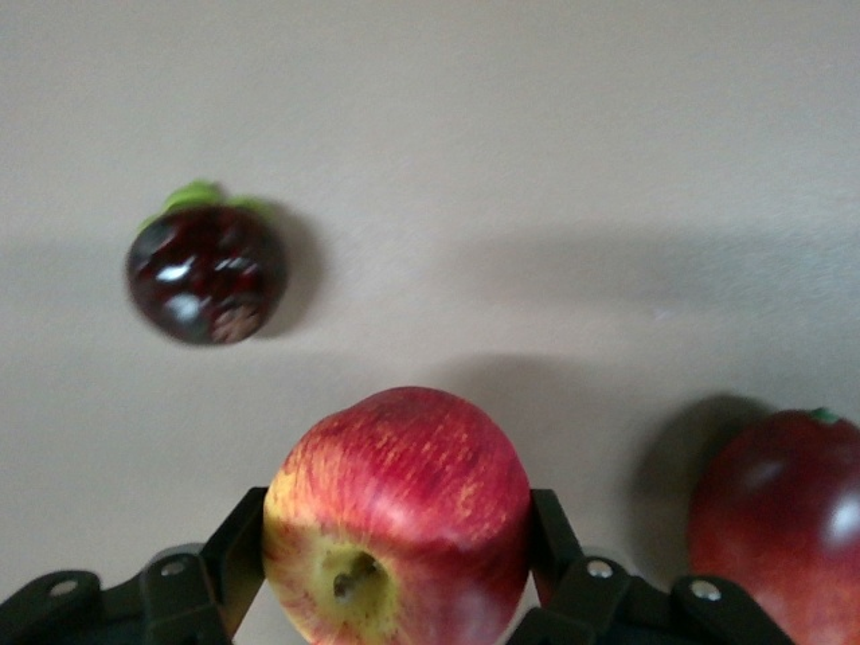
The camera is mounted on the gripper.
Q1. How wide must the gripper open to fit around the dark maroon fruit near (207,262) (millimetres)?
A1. 59 millimetres

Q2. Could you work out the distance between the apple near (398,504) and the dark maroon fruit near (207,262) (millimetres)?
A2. 125 millimetres

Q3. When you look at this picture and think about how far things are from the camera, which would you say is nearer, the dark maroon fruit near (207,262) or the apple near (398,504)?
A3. The apple

